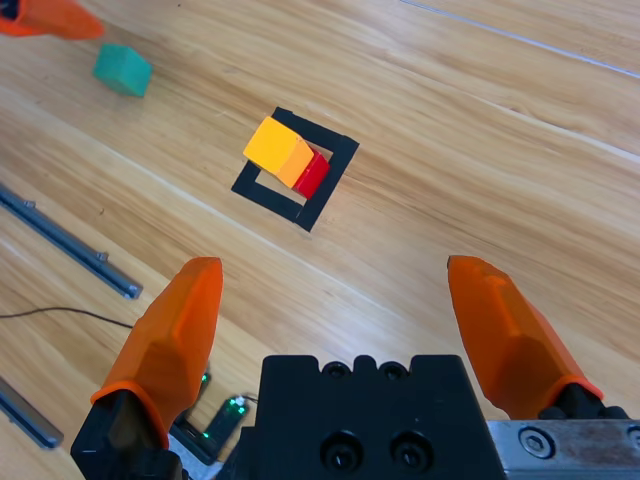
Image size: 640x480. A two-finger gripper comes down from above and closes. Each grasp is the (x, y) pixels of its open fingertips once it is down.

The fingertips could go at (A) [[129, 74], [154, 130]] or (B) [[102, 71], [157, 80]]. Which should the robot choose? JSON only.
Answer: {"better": "B", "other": "finger_hits_object"}

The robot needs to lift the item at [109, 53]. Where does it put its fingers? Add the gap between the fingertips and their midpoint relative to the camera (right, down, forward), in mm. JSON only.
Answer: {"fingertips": [[118, 109], [129, 43]], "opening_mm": 84, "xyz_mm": [-234, -206, 464]}

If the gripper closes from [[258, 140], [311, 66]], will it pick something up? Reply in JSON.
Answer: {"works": false, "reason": "slips"}

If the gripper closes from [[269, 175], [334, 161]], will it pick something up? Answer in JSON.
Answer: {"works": false, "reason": "finger_hits_object"}

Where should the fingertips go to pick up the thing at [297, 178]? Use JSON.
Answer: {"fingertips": [[253, 193], [309, 119]]}

